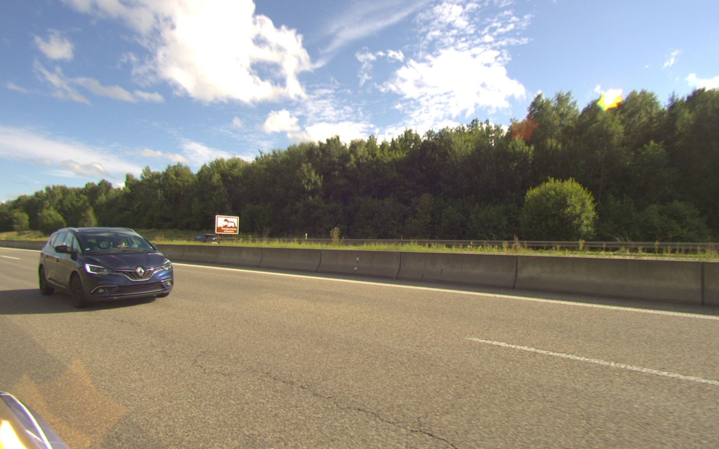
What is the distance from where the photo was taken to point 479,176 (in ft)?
166

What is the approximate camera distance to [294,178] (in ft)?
227

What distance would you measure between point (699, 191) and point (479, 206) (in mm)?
21274

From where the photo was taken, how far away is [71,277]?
9475mm

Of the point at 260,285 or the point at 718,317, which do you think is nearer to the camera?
the point at 718,317

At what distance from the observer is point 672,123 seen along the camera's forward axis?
46.4 metres

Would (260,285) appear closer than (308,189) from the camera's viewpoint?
Yes

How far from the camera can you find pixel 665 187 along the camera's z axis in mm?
41755

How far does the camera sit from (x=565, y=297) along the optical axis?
863 centimetres

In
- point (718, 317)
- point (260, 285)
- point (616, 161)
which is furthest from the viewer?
point (616, 161)

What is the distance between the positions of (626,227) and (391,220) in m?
24.8

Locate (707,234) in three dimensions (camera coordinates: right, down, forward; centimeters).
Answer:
(3046, 81, 3538)

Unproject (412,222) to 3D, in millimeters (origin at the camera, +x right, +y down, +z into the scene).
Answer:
(6696, -305, 50407)

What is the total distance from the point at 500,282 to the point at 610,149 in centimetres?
4397

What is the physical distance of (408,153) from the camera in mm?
68552

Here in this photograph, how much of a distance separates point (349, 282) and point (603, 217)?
3850 centimetres

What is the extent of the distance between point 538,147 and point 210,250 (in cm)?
4695

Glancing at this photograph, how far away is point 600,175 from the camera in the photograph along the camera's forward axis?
152 feet

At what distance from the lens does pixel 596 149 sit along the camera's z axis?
45867mm

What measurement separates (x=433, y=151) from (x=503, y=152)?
12.7 meters

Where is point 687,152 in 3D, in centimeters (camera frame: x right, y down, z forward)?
(3461, -738, 4268)

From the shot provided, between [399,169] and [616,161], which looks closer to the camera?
[616,161]

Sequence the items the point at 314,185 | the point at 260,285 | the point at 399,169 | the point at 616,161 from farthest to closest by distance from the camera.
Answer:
1. the point at 314,185
2. the point at 399,169
3. the point at 616,161
4. the point at 260,285
